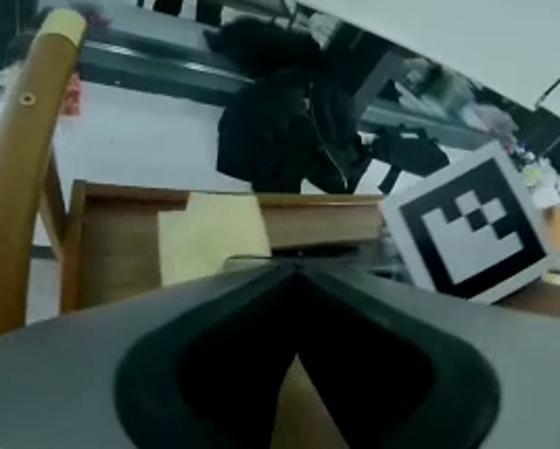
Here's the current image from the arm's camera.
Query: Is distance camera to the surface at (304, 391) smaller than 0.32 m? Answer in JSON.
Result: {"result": true}
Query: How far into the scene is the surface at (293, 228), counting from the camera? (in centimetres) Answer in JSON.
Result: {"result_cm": 33.7}
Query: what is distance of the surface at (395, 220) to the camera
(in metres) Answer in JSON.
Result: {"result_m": 0.143}
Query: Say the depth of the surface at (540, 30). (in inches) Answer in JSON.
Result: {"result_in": 25.2}
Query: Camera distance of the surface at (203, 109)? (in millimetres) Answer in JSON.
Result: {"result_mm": 740}
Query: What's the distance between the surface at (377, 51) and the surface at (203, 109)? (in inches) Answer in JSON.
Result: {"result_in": 18.7}
